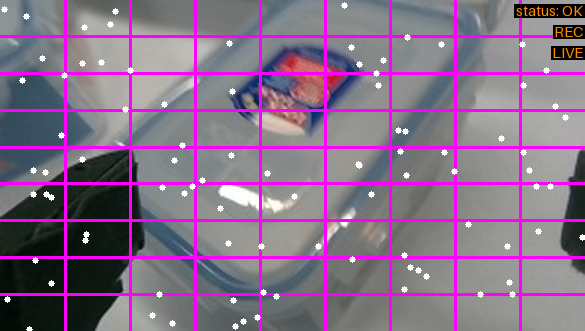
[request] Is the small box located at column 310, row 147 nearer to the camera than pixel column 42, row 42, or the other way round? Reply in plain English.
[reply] Of pixel column 42, row 42 and the small box located at column 310, row 147, the one in front from the camera's view is the small box located at column 310, row 147.
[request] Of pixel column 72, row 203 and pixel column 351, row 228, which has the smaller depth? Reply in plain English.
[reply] Depth-wise, of pixel column 72, row 203 and pixel column 351, row 228, the nearer is pixel column 72, row 203.
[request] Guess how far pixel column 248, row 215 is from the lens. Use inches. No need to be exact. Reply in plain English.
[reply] The camera is separated from pixel column 248, row 215 by 5 in.
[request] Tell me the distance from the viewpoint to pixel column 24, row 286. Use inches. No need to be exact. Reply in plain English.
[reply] In camera coordinates, pixel column 24, row 286 has a depth of 2 in.
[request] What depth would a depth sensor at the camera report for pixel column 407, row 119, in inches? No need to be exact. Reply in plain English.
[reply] From where the picture was taken, pixel column 407, row 119 is about 5 in away.
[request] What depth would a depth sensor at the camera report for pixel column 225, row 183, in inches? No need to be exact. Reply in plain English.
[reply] In camera coordinates, pixel column 225, row 183 has a depth of 5 in.
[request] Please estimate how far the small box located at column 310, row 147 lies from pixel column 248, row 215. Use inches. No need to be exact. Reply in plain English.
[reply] distance from the small box located at column 310, row 147 to pixel column 248, row 215 is roughly 1 in
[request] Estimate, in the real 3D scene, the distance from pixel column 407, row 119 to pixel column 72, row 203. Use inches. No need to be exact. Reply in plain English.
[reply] The vector from pixel column 407, row 119 to pixel column 72, row 203 has a length of 4 in.
